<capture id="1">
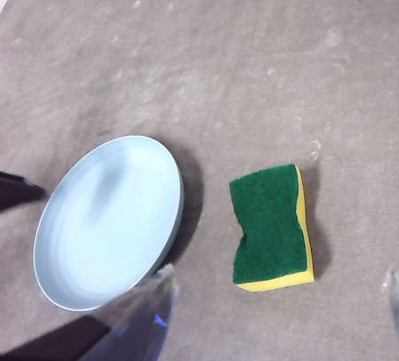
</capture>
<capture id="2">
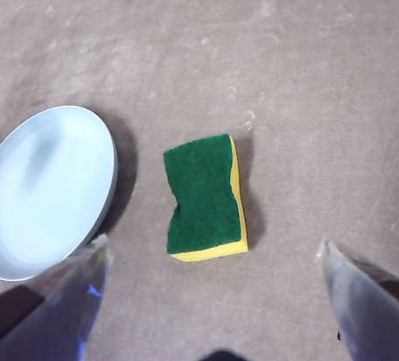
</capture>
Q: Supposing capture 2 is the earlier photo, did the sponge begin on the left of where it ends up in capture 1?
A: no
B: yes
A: B
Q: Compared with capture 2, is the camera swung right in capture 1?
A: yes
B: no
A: B
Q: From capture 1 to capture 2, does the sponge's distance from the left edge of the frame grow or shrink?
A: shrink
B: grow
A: A
